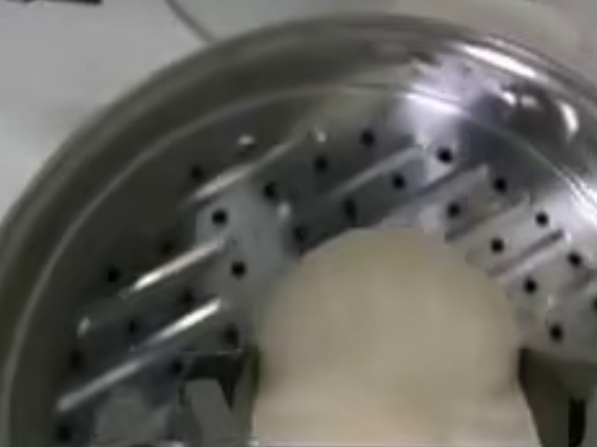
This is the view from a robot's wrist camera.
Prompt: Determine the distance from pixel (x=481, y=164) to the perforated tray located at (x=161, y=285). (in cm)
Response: 13.9 cm or so.

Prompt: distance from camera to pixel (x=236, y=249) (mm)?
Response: 354 mm, roughly.

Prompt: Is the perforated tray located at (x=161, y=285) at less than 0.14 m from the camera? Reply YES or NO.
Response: NO

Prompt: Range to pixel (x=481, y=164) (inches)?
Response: Estimated at 13.8 in.

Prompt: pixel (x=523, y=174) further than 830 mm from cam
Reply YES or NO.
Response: NO

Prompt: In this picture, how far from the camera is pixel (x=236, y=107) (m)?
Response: Around 0.333 m.

